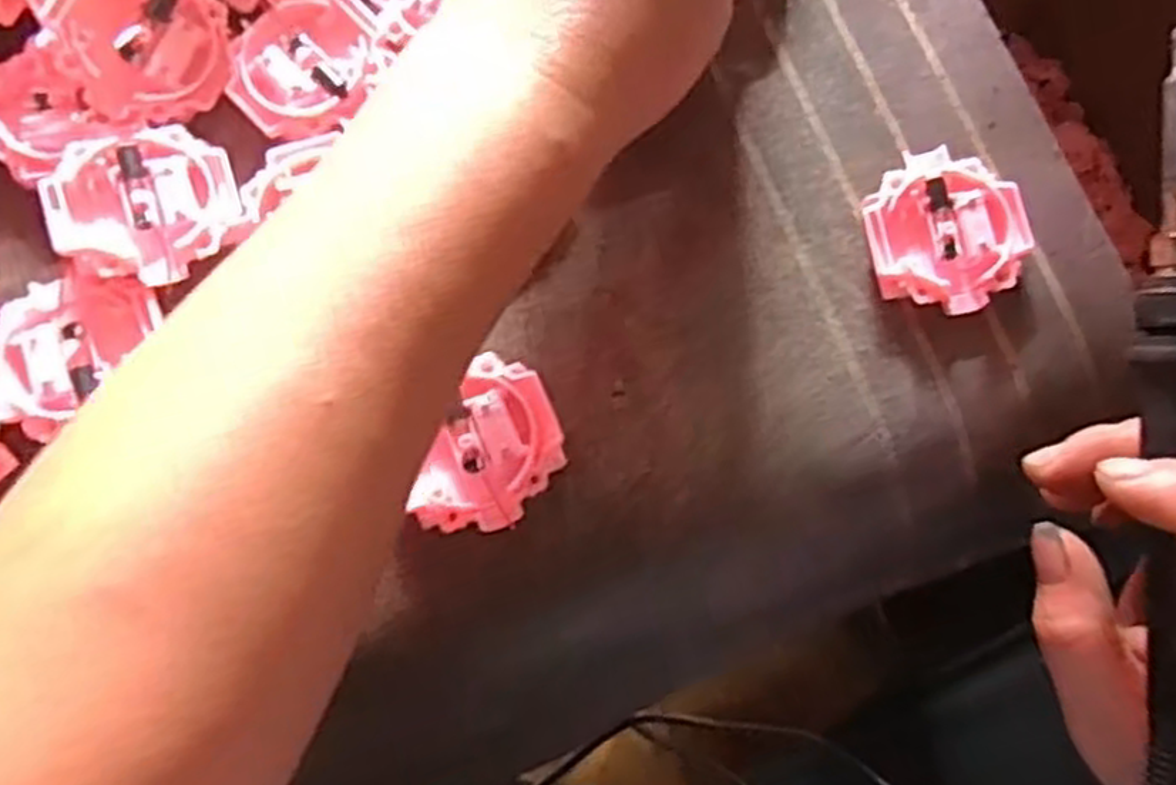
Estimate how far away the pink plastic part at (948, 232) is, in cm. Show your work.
Opposite edges: (863, 232), (1032, 232)
Real size ≈ 5.6 cm
Size in pixels = 1032 - 863 = 169 px
Focal length ≈ 980 px
Depth = focal length × real size / size in pixels = 980 × 5.6 / 169 = 32.5 cm
